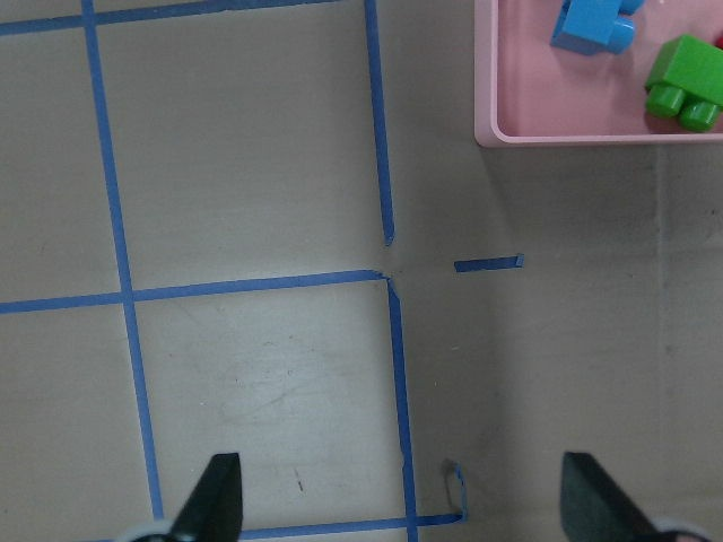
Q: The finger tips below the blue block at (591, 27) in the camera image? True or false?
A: True.
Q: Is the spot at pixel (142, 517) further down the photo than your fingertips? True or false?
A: True.
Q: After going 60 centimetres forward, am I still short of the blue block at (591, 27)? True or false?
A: False
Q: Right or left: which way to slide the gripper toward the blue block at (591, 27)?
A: For the blue block at (591, 27), it's right.
